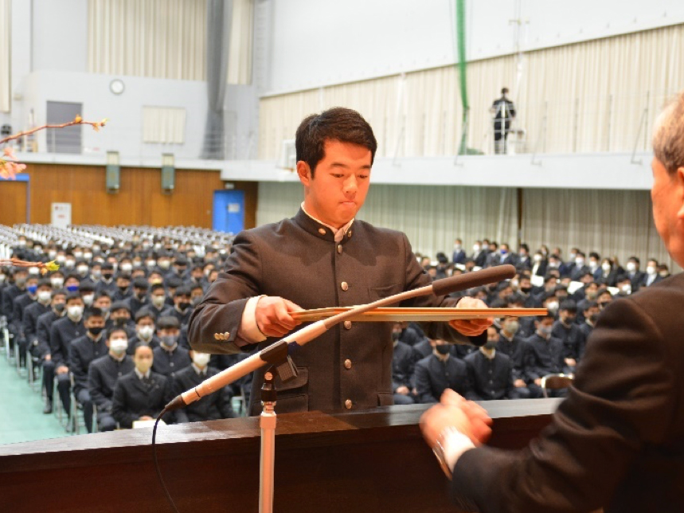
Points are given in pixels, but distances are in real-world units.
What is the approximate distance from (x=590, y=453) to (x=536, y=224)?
19061mm

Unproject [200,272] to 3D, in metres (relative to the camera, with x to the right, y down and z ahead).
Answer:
(-2.33, 0.26, 14.12)

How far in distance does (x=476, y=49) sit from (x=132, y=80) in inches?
555

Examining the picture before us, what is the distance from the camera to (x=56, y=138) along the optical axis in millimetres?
28977

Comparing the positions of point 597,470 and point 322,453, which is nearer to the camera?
point 597,470

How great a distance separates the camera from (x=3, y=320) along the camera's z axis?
12.3 metres

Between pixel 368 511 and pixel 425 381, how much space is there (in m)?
6.81

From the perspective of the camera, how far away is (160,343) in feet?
28.5

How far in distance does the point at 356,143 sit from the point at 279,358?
0.82 meters

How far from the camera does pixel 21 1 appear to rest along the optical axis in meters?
29.5

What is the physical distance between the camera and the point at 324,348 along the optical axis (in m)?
2.09

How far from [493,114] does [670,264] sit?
5.08 metres

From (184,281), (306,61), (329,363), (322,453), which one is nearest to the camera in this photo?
(322,453)

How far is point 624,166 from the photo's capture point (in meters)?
14.7

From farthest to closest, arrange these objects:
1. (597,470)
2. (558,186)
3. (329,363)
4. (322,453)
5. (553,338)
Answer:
1. (558,186)
2. (553,338)
3. (329,363)
4. (322,453)
5. (597,470)

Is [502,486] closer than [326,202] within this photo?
Yes

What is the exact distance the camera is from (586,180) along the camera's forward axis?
50.9 feet

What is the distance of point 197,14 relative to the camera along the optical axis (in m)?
32.0

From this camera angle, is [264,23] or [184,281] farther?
[264,23]

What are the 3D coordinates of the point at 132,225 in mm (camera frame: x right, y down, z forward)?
(-7212, -1083, 29553)

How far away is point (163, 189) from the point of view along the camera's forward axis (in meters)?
29.8

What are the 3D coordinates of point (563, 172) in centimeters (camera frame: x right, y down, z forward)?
(417, -158, 1607)

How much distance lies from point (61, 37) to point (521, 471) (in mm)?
31723
